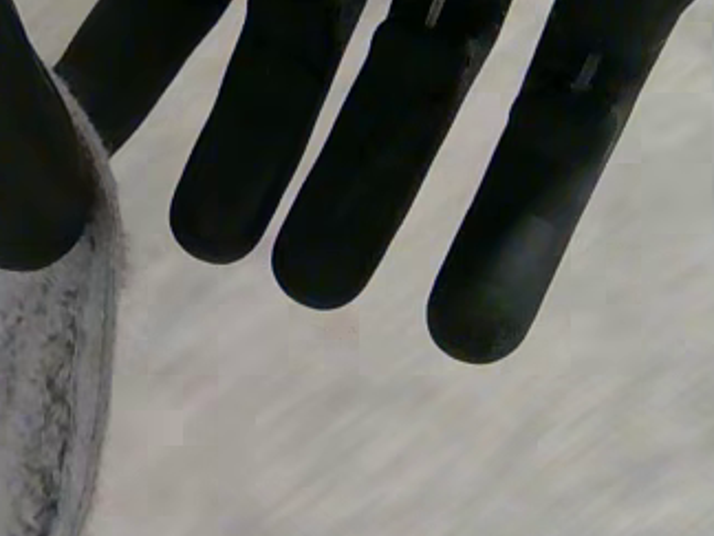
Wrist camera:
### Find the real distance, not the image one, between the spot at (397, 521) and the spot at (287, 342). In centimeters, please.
11.8 cm

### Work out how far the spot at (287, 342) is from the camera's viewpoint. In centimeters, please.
47.7 cm

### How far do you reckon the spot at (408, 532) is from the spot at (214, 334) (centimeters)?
15.5 cm

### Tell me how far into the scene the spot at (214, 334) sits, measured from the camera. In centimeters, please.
47.1 cm

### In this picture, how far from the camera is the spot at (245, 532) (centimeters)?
47.3 cm

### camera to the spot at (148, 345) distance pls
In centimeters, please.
46.5 cm

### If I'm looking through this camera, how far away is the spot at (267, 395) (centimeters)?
47.5 cm

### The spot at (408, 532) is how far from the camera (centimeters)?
48.7 cm

